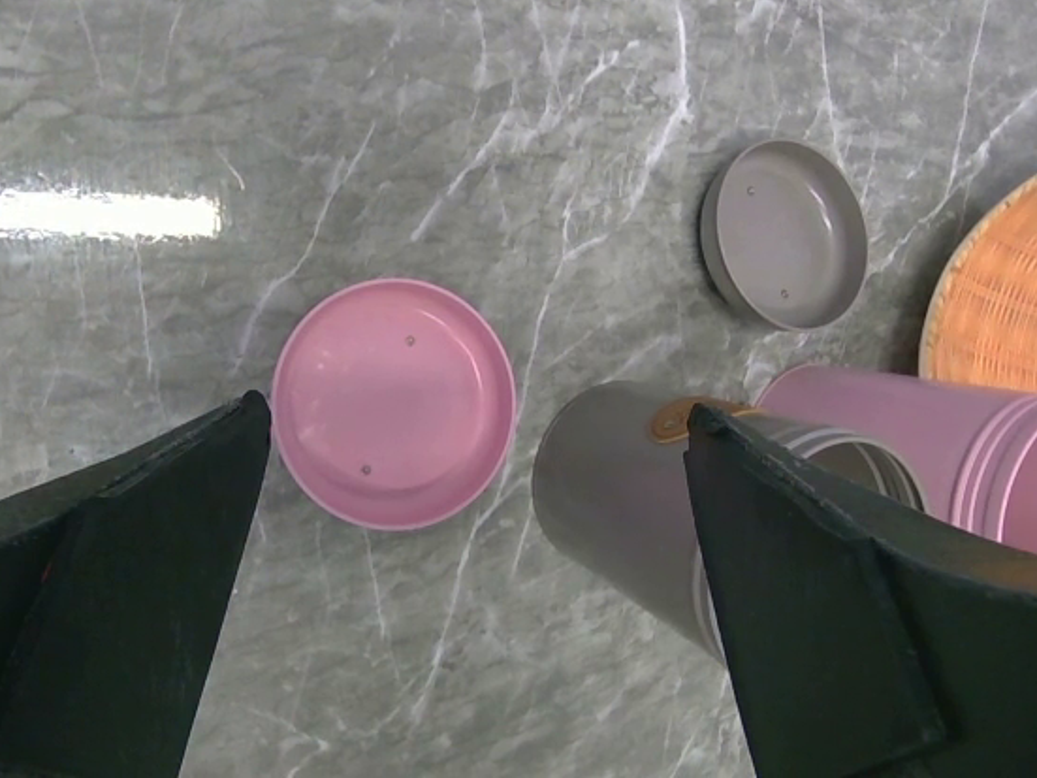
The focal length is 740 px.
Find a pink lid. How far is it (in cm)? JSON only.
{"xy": [396, 381], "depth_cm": 35.0}
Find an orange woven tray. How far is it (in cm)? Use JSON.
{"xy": [1019, 321], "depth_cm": 53.8}
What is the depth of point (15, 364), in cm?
29.5
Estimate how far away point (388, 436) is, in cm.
34.6
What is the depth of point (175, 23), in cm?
31.0
